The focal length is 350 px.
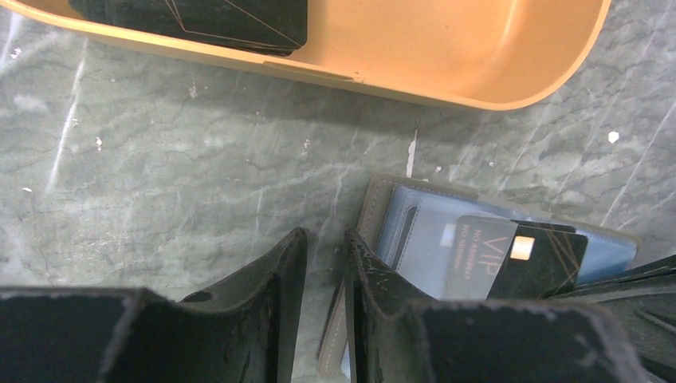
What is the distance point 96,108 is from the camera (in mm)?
121

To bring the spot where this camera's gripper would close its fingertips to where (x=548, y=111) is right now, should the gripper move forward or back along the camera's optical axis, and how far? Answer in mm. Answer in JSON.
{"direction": "forward", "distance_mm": 19}

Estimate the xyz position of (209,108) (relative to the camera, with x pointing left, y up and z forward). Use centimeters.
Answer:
(4.9, 3.2, 13.0)

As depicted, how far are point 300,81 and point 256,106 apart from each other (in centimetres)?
2.0

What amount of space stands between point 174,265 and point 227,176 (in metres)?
0.044

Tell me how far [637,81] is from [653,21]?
29mm

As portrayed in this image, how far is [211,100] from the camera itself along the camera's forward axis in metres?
0.130

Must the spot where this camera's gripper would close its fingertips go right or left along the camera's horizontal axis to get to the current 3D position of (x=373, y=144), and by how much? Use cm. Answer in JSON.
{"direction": "right", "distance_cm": 2.2}

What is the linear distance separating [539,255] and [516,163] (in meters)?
0.046

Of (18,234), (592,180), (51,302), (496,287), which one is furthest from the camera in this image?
(592,180)

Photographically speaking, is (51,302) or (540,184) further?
(540,184)

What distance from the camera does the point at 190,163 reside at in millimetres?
134

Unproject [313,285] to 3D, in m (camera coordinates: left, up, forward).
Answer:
(0.011, -0.043, 0.160)

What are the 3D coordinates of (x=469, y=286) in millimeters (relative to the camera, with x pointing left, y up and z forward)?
(-63, -44, 164)

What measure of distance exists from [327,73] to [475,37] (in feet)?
0.277

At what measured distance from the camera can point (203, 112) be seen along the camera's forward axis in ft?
0.427

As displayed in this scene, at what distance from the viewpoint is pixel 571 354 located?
3.1cm

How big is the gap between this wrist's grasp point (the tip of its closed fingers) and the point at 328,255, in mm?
15

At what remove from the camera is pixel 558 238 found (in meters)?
0.161

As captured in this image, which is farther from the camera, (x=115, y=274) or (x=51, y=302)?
(x=115, y=274)

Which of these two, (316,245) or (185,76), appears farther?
(316,245)

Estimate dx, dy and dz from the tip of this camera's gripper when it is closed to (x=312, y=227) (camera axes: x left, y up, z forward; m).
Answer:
(0.005, 0.002, 0.004)

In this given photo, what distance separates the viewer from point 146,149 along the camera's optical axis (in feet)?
0.421

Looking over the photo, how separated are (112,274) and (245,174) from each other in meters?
0.067

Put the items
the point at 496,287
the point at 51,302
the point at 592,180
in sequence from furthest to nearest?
the point at 592,180
the point at 496,287
the point at 51,302

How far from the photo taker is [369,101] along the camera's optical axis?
0.476 ft

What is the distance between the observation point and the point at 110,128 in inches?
4.87
